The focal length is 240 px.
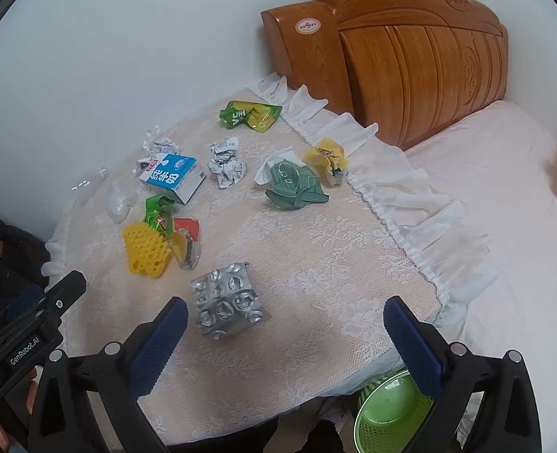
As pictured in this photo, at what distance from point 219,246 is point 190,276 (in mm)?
55

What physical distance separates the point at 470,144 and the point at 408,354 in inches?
38.91

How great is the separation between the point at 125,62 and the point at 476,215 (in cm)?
99.1

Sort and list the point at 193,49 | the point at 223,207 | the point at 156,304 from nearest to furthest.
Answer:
the point at 156,304
the point at 223,207
the point at 193,49

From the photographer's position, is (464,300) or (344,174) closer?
(464,300)

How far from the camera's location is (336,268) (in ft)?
0.81

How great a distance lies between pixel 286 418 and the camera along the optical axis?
788 millimetres

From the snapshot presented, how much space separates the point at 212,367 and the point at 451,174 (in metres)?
0.82

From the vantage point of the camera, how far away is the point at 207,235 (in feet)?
1.02

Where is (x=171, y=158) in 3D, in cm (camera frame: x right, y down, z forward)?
(-18.0, -11.5, 36.0)

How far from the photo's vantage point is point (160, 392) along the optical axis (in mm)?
210

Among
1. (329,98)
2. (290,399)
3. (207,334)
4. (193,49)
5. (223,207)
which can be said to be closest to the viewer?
(290,399)

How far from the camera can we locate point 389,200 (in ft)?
0.86

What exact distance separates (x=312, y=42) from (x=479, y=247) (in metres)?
0.48

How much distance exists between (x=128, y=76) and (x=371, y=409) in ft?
3.61

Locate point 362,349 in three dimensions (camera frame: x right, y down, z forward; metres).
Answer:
(0.081, 0.119, 0.197)

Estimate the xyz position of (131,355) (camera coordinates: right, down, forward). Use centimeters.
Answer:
(-5.2, 4.4, 6.2)

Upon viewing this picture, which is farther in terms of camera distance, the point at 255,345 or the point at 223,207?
the point at 223,207

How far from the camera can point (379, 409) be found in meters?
0.53

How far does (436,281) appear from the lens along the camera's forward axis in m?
0.21

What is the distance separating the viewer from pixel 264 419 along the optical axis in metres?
0.18

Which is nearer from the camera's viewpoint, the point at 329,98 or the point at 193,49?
the point at 193,49

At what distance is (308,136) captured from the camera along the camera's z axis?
1.198ft
